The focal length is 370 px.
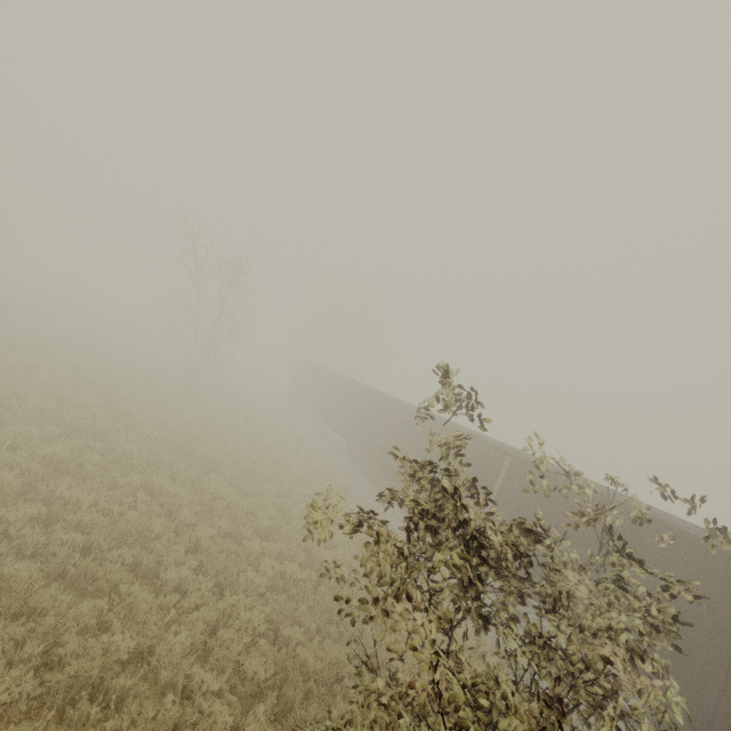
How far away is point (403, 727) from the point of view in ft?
10.7

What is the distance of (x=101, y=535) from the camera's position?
7355mm

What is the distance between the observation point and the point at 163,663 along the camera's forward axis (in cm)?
571

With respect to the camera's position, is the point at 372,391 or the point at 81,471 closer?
the point at 81,471

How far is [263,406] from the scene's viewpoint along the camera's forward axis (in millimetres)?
31500

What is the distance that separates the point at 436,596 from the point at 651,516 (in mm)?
8148

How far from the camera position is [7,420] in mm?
10234

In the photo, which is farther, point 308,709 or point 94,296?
point 94,296

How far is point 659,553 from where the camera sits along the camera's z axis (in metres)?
8.94

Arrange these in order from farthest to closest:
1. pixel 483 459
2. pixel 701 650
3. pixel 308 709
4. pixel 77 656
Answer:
pixel 483 459 > pixel 701 650 > pixel 308 709 > pixel 77 656

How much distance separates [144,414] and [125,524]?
9.29m

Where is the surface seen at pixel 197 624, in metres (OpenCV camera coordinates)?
(-2.92, 4.49, 6.34)

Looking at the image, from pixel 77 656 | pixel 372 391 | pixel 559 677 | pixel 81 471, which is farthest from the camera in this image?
pixel 372 391

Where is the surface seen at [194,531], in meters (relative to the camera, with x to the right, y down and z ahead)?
(-4.25, 4.13, 9.09)

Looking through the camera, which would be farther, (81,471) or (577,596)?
(81,471)

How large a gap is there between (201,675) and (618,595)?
5.88 m

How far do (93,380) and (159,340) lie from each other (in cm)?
2720

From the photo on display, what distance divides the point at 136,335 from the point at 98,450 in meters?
33.3

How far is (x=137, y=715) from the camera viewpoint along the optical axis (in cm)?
470

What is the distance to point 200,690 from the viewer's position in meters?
5.42

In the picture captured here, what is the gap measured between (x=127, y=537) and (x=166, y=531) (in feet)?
4.30

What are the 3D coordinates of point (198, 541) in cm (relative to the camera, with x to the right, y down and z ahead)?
(-418, 441, 913)
